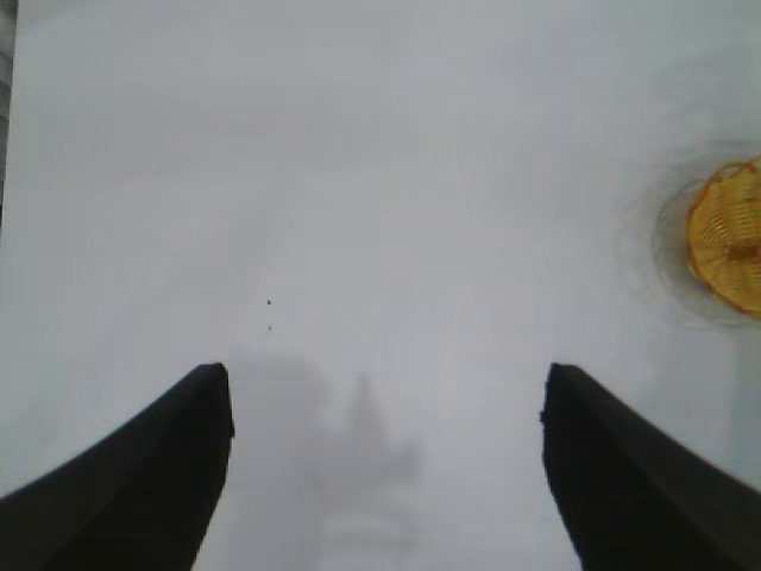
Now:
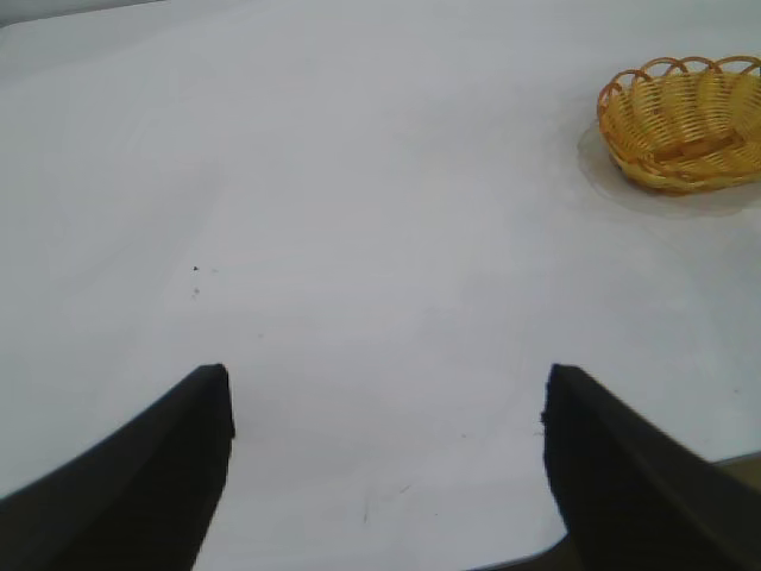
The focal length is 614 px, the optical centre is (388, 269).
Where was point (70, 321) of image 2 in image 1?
[156, 338]
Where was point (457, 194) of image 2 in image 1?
[524, 257]
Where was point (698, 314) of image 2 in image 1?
[711, 433]
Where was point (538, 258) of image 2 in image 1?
[585, 347]
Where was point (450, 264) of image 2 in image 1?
[503, 339]
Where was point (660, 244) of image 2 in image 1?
[701, 352]
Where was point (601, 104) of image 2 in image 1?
[693, 204]
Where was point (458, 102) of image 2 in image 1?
[547, 133]
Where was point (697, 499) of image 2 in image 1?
on the gripper
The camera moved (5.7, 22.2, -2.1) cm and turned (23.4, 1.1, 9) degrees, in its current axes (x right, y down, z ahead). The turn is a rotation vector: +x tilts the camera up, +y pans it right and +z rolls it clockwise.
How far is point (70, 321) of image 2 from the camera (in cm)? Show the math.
Same point in image 1: (156, 338)
Lens distortion: small
Without the rotation = (156, 338) rotated by (-23.4, -1.1, -9) degrees = (142, 668)
Disparity in y = 668 - 321 = 347 px
Pixels from centre = 668 - 269 = 399 px
Depth = (focal length * move down - pixels from centre * move ahead) / disparity = (614 * 22.2 - 399 * (-2.1)) / 347 = (13630.8 - (-837.9)) / 347 = 14468.7 / 347 = 41.7 cm
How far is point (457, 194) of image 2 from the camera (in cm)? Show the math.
Same point in image 1: (524, 257)
Lens distortion: small
Without the rotation = (524, 257) rotated by (-23.4, -1.1, -9) degrees = (538, 496)
Disparity in y = 496 - 194 = 302 px
Pixels from centre = 496 - 269 = 227 px
Depth = (focal length * move down - pixels from centre * move ahead) / disparity = (614 * 22.2 - 227 * (-2.1)) / 302 = (13630.8 - (-476.7)) / 302 = 14107.5 / 302 = 46.7 cm
